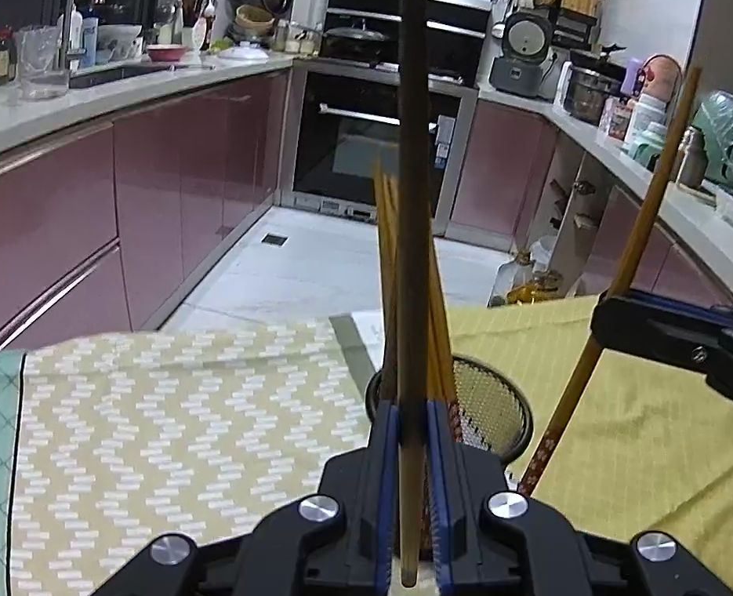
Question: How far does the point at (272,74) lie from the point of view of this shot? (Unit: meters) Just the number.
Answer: 1.975

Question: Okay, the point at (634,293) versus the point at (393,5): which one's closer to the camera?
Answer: point at (634,293)

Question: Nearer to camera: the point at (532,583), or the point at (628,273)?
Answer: point at (532,583)

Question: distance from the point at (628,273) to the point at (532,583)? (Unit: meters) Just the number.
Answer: 0.122

